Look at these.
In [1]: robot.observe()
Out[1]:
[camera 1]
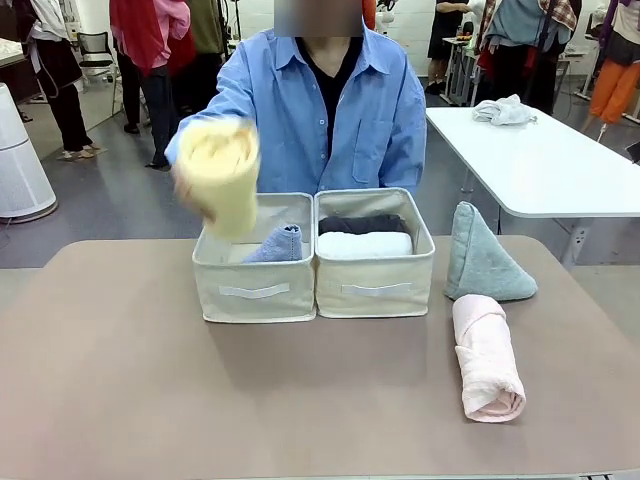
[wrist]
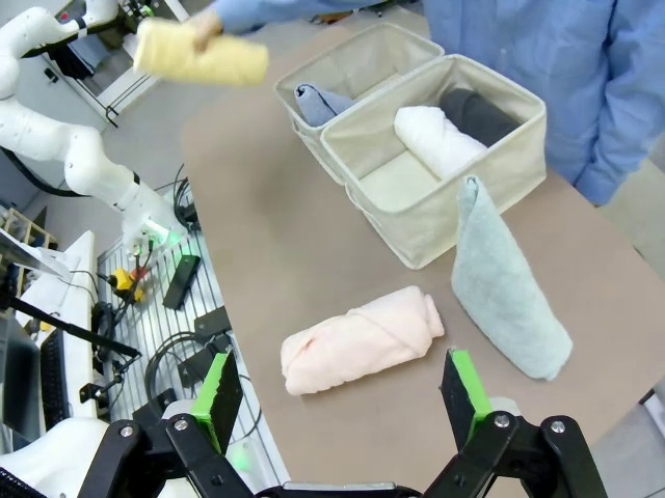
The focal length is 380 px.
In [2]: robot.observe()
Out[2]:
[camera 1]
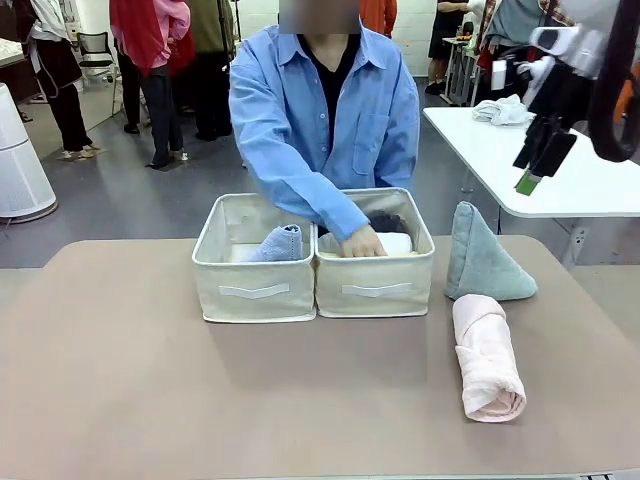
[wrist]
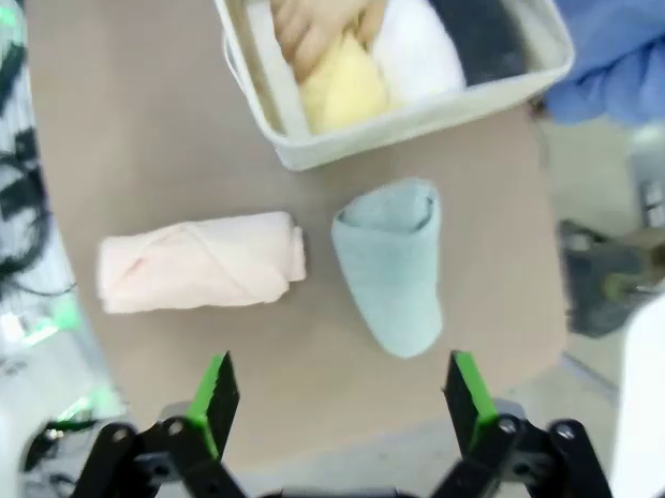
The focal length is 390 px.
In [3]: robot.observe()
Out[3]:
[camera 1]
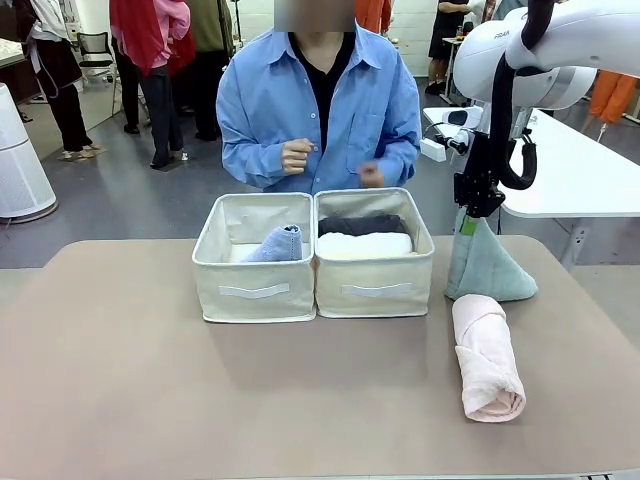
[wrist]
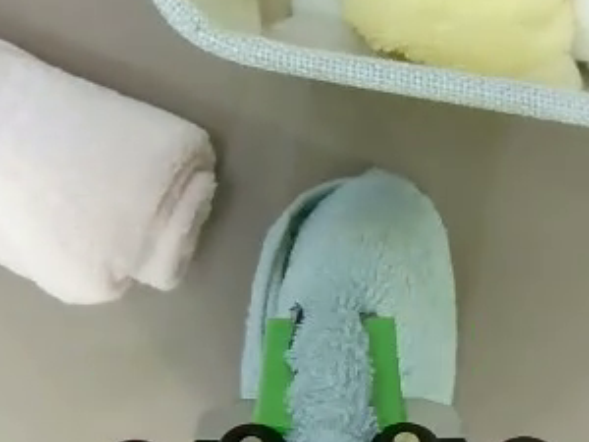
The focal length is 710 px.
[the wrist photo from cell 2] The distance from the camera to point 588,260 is 103.7 cm.
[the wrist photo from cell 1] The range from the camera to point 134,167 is 295.0 cm.
